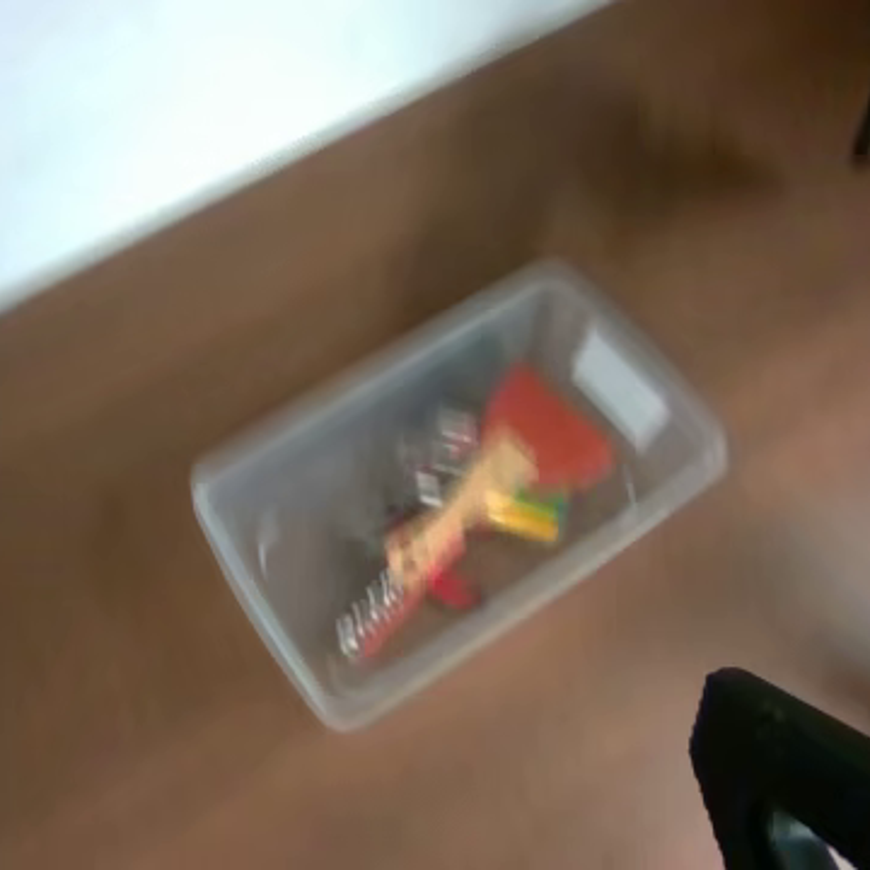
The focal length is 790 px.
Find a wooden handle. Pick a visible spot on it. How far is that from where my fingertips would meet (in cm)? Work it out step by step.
Where the fingertips would meet: at (320, 715), depth ≈ 9.5 cm
Wooden handle: at (426, 544), depth ≈ 55.1 cm
Forward = object depth - fingertip depth = 55.1 - 9.5 = 45.6 cm
Right of the fingertips ≈ 7.0 cm
Down from the fingertips ≈ 4.2 cm
Straight-line distance = √(forward² + right² + down²) = √(45.6² + 7.0² + 4.2²) = 46.3 cm
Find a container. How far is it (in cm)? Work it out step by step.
Location: (291, 482)
Edges: (377, 356), (540, 607)
Apparent size = √((540 - 377)² + (607 - 356)²) = 299 px
Real size ≈ 21.2 cm
Depth = focal length × real size / apparent size = 790 × 21.2 / 299 = 56.0 cm
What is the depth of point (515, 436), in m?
0.562
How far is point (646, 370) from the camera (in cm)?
54.1
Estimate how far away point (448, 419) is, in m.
0.621
